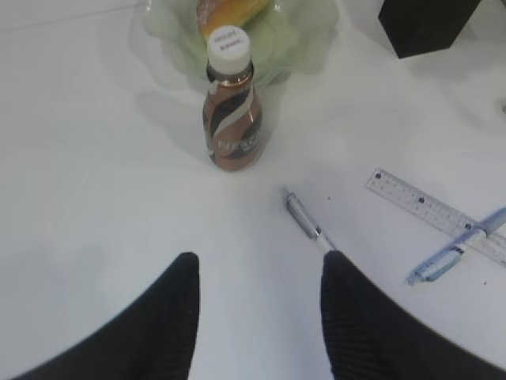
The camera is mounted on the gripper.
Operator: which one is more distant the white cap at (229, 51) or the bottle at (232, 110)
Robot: The bottle.
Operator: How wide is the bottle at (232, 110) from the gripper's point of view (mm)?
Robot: 44 mm.
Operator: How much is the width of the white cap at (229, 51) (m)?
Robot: 0.031 m.
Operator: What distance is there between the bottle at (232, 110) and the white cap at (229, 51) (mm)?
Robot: 58 mm.
